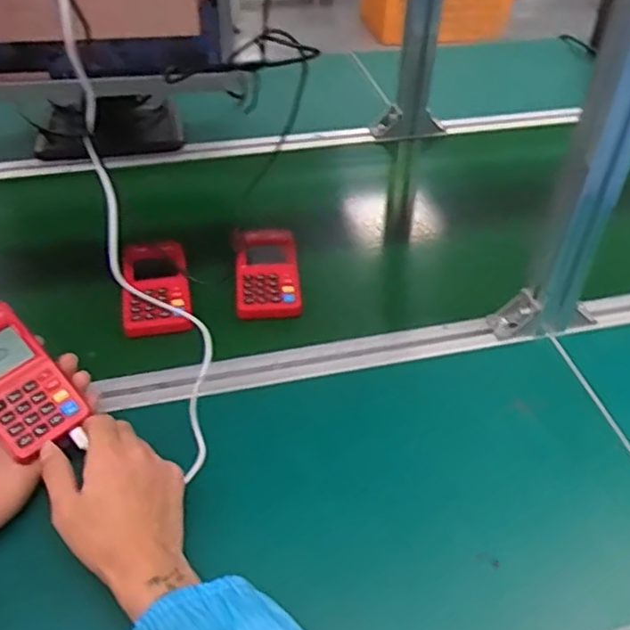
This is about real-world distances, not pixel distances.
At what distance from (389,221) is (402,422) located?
55.2 cm

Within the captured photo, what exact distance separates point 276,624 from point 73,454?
0.230 m

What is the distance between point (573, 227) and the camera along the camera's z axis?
63.6cm

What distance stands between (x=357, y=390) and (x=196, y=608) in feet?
0.910

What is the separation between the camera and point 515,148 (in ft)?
3.501

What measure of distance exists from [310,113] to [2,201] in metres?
0.583

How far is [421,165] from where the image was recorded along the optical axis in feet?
3.484

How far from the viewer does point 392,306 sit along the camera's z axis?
1067 mm

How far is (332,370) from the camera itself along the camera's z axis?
0.673 metres

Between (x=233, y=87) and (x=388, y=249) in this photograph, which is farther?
(x=388, y=249)

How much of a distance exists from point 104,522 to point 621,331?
55.9 cm

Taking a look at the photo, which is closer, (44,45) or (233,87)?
(44,45)

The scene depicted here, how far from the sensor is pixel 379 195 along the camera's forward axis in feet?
3.568

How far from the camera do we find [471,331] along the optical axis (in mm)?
729

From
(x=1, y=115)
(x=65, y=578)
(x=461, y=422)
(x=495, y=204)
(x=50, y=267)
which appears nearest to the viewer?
(x=65, y=578)

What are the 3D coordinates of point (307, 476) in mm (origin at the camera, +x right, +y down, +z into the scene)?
(-7, 150, 623)

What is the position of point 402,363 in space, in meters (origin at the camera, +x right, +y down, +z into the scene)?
(0.089, 0.049, 0.684)

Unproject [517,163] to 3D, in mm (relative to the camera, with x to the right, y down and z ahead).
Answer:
(328, -245, 1083)

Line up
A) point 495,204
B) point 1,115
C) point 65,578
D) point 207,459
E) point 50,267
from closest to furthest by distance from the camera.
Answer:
point 65,578, point 207,459, point 50,267, point 1,115, point 495,204

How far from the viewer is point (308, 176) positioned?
100.7 cm

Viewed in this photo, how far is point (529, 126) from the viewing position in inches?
40.99

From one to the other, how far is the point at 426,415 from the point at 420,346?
8.4 centimetres

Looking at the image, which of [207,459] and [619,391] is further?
[619,391]
